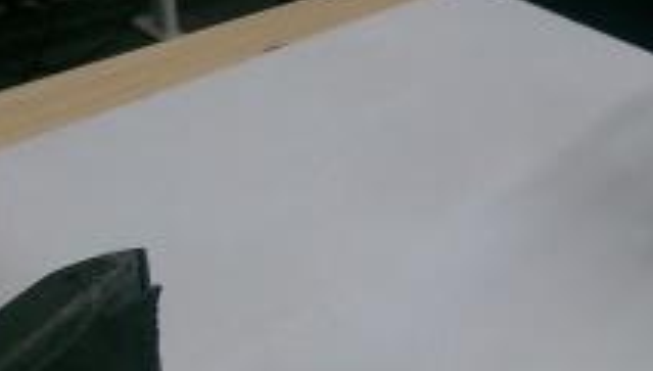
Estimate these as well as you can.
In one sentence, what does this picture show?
It shows a slightly blurry close view of an empty white surface beside a pale wooden strip, with a dark object at the lower left corner.

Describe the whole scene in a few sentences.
A plain white surface fills most of the view, with a strip of light wood along its upper left edge. A dark, worn-looking piece pokes in at the lower left, and a soft shadow falls across the right side. The areas beyond the surface are dark, with a pale upright post near the top left.

How far does the spot at (507, 136) lie from the point of view of this shot?
48 centimetres

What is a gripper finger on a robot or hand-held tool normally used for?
It is used to grasp and hold objects so they can be picked up or moved.

If I drew a straight line from the bare white sheet seen at (507, 262) to the spot at (541, 277), how long would it be?
2 centimetres

The bare white sheet seen at (507, 262) is how far from the camera?
37 centimetres

How far away from the viewer does the spot at (550, 44) sit?
60 centimetres

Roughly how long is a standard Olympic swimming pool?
50 metres

